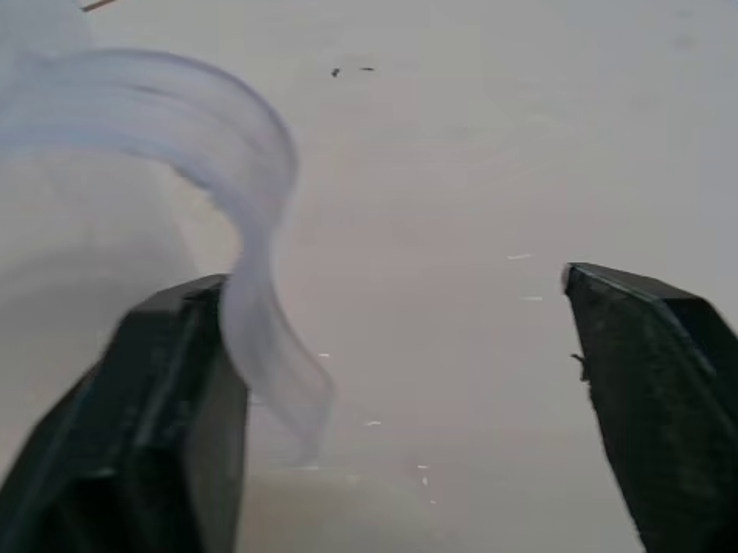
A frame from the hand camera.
Seen from the camera, the spot at (129,354) lies at a depth of 6.7cm.
Looking through the camera, the spot at (598,370) is about 8.8cm away.
Of the spot at (30,451) and the spot at (614,401), the one nearer the lens is the spot at (30,451).
The depth of the spot at (204,344) is 6.9cm.
From where the picture was taken, the spot at (648,505) is about 7.3cm away.
The spot at (644,407) lies at roughly 7.5cm from the camera.
Straight-line distance, the spot at (614,401) to the spot at (204,344): 5.5cm.
